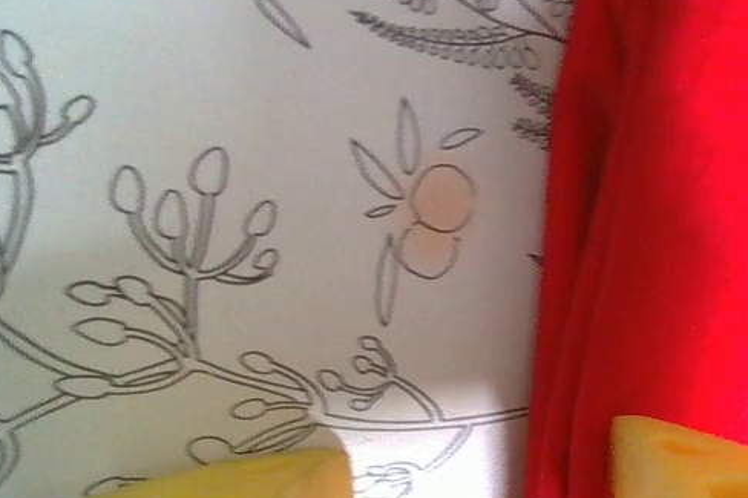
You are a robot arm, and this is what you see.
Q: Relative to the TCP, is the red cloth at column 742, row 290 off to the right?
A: Yes.
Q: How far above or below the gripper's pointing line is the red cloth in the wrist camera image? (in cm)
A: up 2.1
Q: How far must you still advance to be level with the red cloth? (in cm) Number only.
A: 1.1
